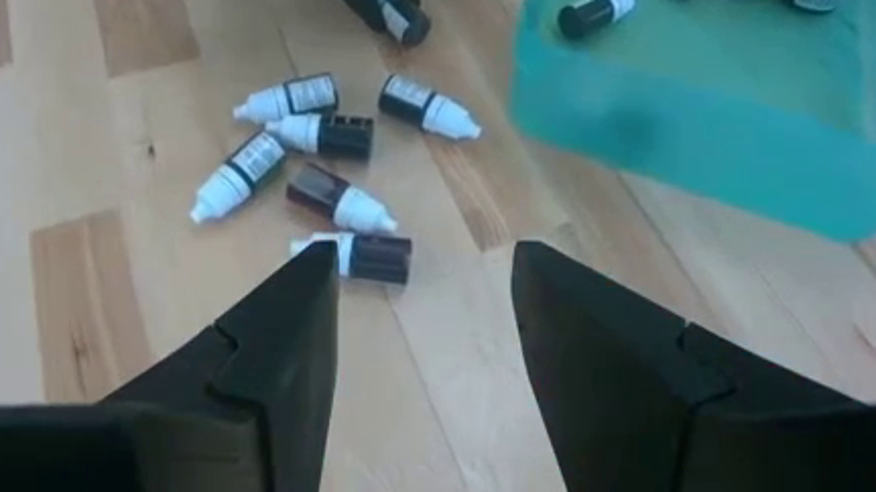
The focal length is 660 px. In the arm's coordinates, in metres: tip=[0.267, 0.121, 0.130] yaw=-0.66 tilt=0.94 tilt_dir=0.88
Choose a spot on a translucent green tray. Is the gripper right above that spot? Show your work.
Translucent green tray: at (811, 90)
Spot straight below the gripper: (374, 433)
Offset right in the image ≈ 0.226 m
Offset up in the image ≈ 0.167 m
Image right, in the arm's axes = (cos(yaw), sin(yaw)) = (cos(-0.66), sin(-0.66)) = (0.790, -0.613)
Image up, in the arm's axes = (-sin(yaw), cos(yaw)) = (0.613, 0.790)
Move = offset right × image right + offset up × image up = 0.226 × (0.790, -0.613) + 0.167 × (0.613, 0.790) = (0.281, -0.007) m
New position = tip + move = (0.267, 0.121) + (0.281, -0.007) = (0.548, 0.114) m
Distance to move = √(0.281² + (-0.007)²) = 0.281 m
Lined up (within 0.02 m)? 0.281 ≥ 0.02, so no
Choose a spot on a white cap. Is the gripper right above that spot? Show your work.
White cap: at (364, 218)
Spot straight below the gripper: (374, 433)
Offset right in the image ≈ -0.004 m
Offset up in the image ≈ 0.080 m
Image right, in the arm's axes = (cos(yaw), sin(yaw)) = (cos(-0.66), sin(-0.66)) = (0.790, -0.613)
Image up, in the arm's axes = (-sin(yaw), cos(yaw)) = (0.613, 0.790)
Move = offset right × image right + offset up × image up = -0.004 × (0.790, -0.613) + 0.080 × (0.613, 0.790) = (0.046, 0.066) m
New position = tip + move = (0.267, 0.121) + (0.046, 0.066) = (0.313, 0.187) m
Distance to move = √(0.046² + 0.066²) = 0.080 m
Lined up (within 0.02 m)? 0.080 ≥ 0.02, so no
